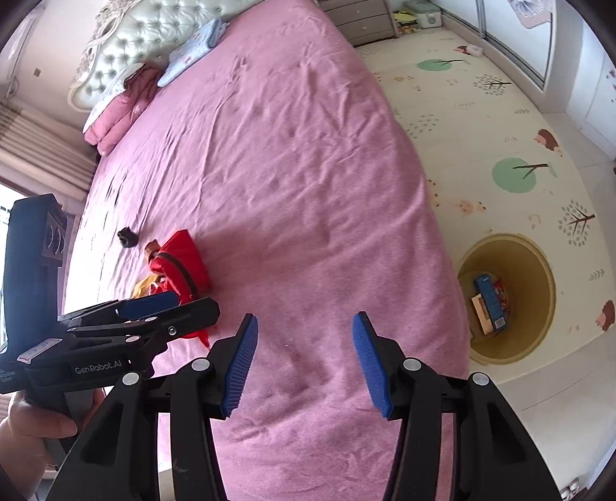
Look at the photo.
Q: Depth estimate for the cream play mat located at (x=484, y=121), please. Give it in cm. Tell me briefly.
A: That's 72.7 cm.
Q: I'm wondering how far the cream play mat located at (x=484, y=121) is from the wide bed located at (x=289, y=157). Give it in cm. Tell me briefly.
A: About 94.9 cm.
Q: What is the distance between the camera and the wide bed located at (x=289, y=157) in cm? Tell me briefly.
A: Somewhere near 37.7 cm.
Q: Tell me the distance between the camera and pixel (x=157, y=186). Give it in cm. Tell me briefly.
A: About 58.0 cm.
Q: How far back from the lens is pixel (x=472, y=269) in cm? Tell me briefly.
A: The depth is 61.6 cm.
Q: From the viewpoint of this shot, is the yellow bin located at (x=508, y=300) under 110 cm away?
A: yes
